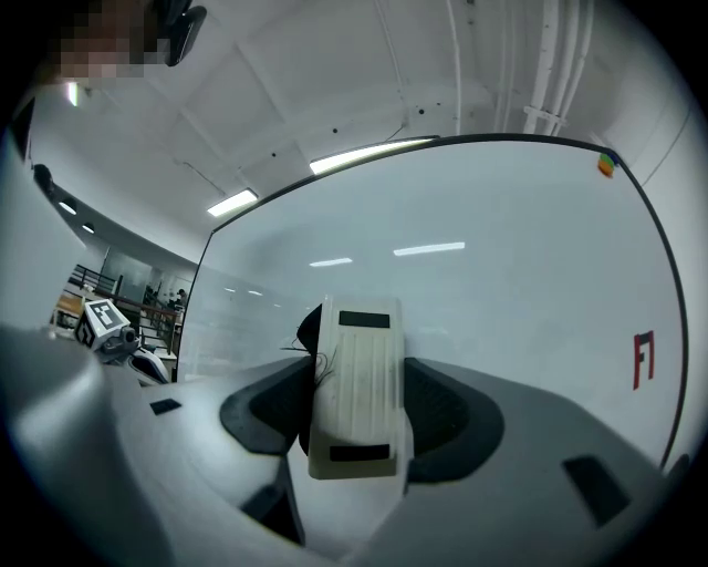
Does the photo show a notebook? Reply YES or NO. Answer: NO
